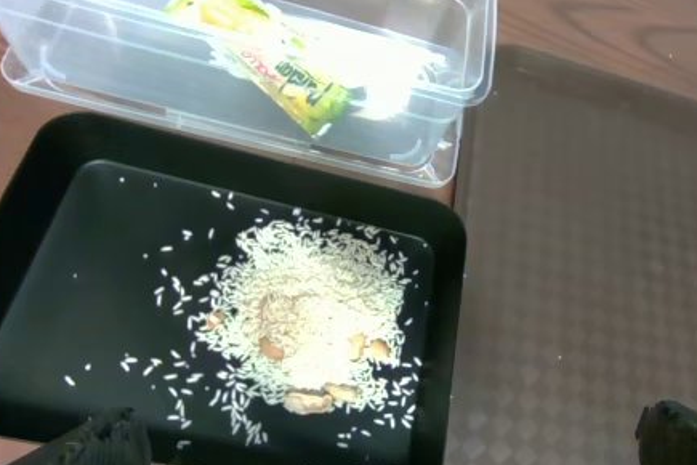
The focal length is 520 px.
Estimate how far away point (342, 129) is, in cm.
36.5
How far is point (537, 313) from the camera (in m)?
0.374
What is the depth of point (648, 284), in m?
0.406
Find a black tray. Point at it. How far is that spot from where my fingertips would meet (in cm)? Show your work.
Where the fingertips would meet: at (385, 432), depth ≈ 9.5 cm
Black tray: at (50, 310), depth ≈ 30.3 cm
Ahead = object depth - fingertip depth = 30.3 - 9.5 = 20.8 cm
Right of the fingertips ≈ -19.9 cm
Down from the fingertips ≈ 0.3 cm
Distance = √(ahead² + right² + down²) = √(20.8² + (-19.9)² + 0.3²) = 28.8 cm
